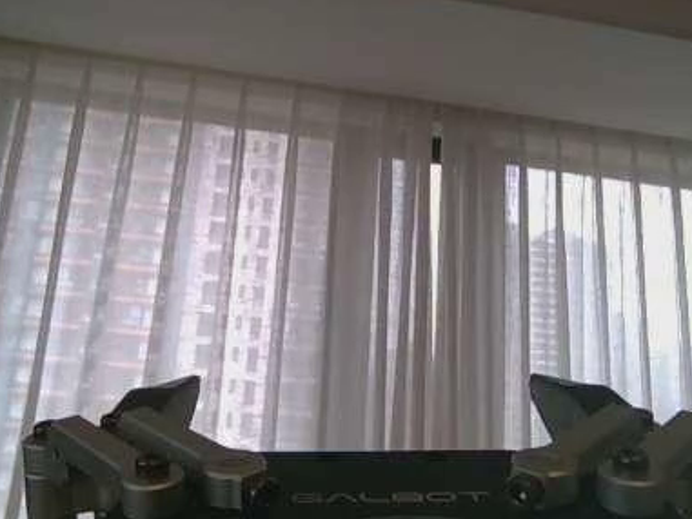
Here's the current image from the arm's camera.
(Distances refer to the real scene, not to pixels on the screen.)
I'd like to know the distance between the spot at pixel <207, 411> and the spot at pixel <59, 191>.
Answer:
0.88 meters
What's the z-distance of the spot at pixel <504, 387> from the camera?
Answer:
2.58 meters
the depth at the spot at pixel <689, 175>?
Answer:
2.92 meters
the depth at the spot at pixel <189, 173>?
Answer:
2.46 meters
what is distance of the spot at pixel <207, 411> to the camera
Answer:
2.31 meters
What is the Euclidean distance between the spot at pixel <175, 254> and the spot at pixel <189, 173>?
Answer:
0.29 meters
